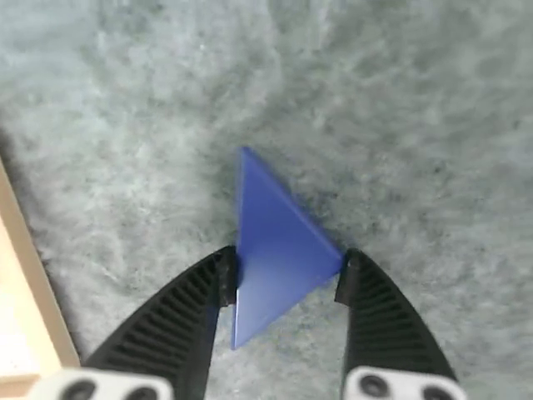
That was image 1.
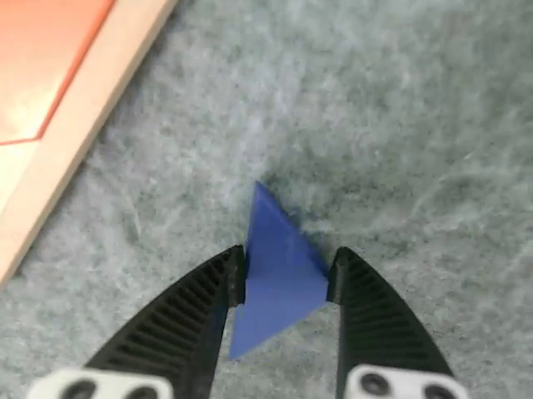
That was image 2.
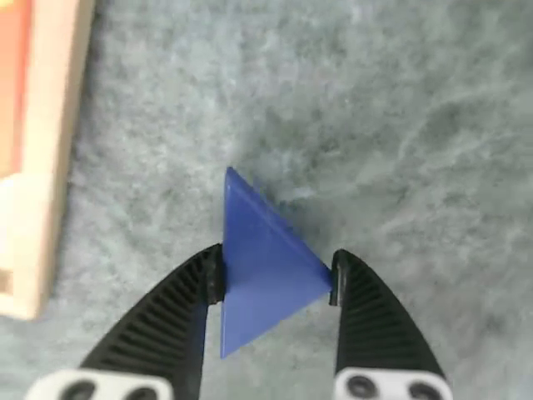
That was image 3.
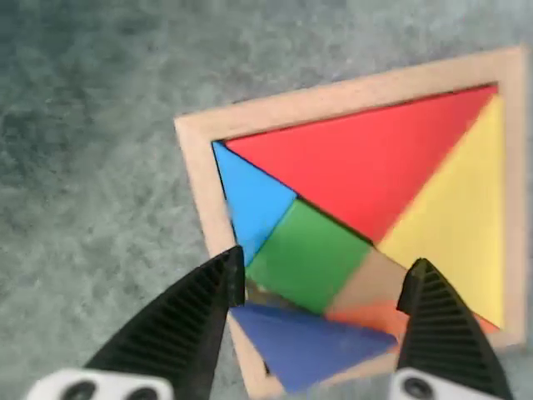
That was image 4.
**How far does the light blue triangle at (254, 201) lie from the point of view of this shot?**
approximately 13.7 centimetres

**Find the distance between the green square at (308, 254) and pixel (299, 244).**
approximately 0.6 centimetres

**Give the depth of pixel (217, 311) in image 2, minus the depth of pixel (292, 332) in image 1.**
-3.0 centimetres

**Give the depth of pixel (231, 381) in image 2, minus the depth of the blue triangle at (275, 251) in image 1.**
3.8 centimetres

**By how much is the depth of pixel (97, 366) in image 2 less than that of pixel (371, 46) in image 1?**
2.4 centimetres

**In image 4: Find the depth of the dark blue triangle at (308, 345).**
approximately 14.6 centimetres

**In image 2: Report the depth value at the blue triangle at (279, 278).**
approximately 12.2 centimetres

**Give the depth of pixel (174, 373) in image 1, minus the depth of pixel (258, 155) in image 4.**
-5.4 centimetres

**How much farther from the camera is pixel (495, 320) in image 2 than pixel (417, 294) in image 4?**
3.8 centimetres

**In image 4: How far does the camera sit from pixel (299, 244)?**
approximately 14.1 centimetres

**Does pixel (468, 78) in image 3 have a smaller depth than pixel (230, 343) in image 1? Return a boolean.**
true

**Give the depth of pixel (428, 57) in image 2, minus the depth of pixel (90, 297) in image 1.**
-3.1 centimetres

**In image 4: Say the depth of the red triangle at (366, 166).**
approximately 13.7 centimetres

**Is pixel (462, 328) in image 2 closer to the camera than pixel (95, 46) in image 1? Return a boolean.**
false

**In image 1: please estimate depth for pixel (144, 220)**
approximately 12.5 centimetres

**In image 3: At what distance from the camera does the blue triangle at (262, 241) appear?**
approximately 11.3 centimetres

